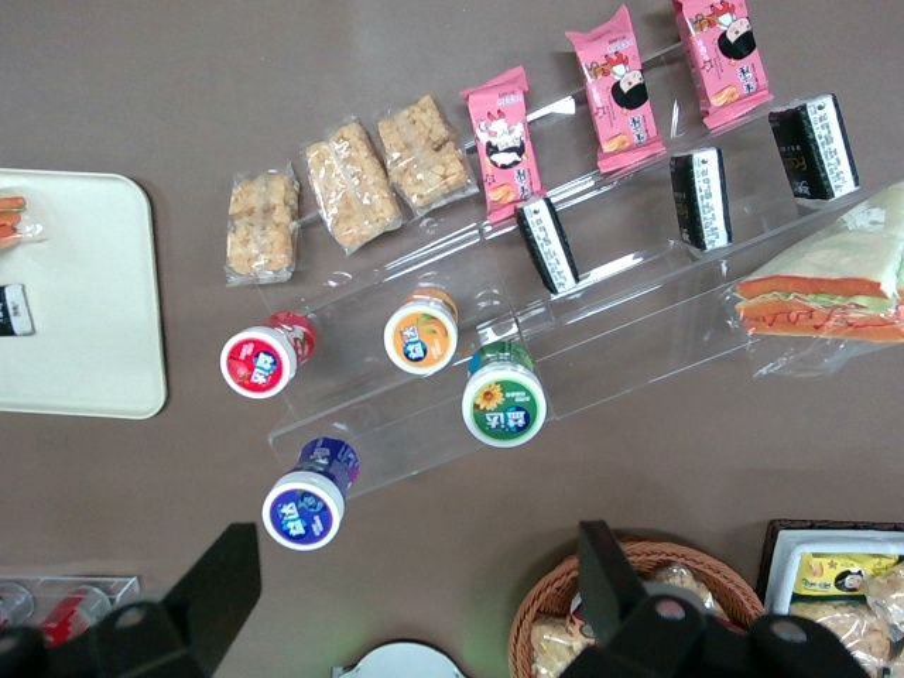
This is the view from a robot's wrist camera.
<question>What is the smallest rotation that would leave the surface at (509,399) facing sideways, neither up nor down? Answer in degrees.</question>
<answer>85°</answer>
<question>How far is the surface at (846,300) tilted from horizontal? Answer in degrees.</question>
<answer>73°</answer>
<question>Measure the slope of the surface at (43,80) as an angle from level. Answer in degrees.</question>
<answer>0°</answer>
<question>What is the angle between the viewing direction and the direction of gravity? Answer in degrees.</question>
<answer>14°</answer>
